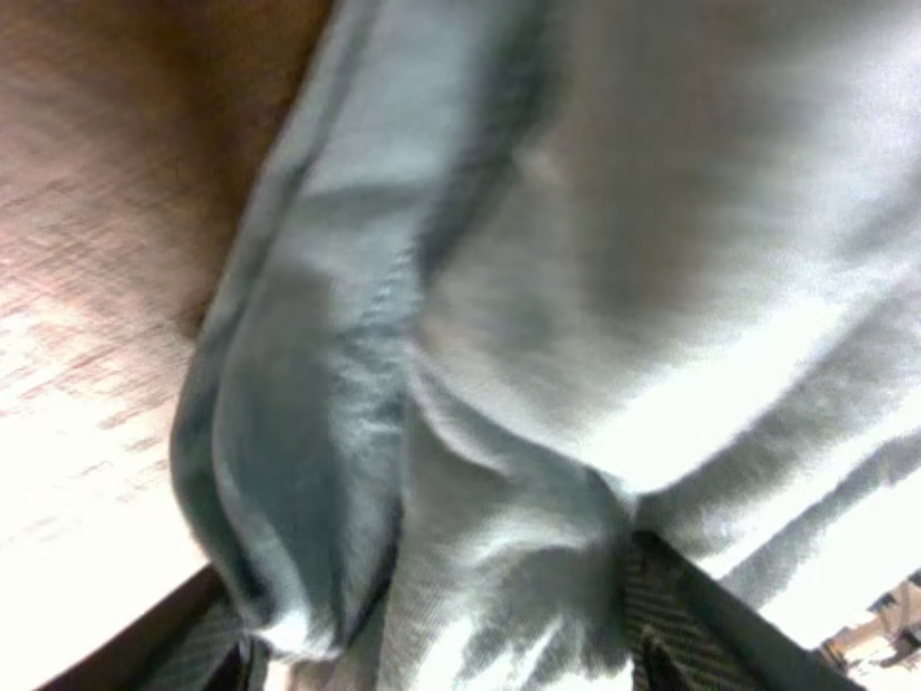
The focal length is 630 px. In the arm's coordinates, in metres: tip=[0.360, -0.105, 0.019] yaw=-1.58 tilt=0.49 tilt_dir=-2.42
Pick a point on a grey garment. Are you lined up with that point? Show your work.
Grey garment: at (645, 281)
Where the gripper would land: (446, 567)
Gap right in the picture ≈ 0.031 m
Gap up in the picture ≈ 0.039 m
Picture right, in the arm's axes = (cos(yaw), sin(yaw)) = (cos(-1.58), sin(-1.58)) = (-0.009, -1.000)
Picture up, in the arm's axes = (-sin(yaw), cos(yaw)) = (1.000, -0.009)
Move = gap right · picture right + gap up · picture up = 0.031 · (-0.009, -1.000) + 0.039 · (1.000, -0.009) = (0.039, -0.031) m
New position = tip + move = (0.360, -0.105) + (0.039, -0.031) = (0.399, -0.136) m
Length of the move = √(0.039² + (-0.031)²) = 0.050 m
Lined up (within 0.02 m)? 0.050 ≥ 0.02, so no
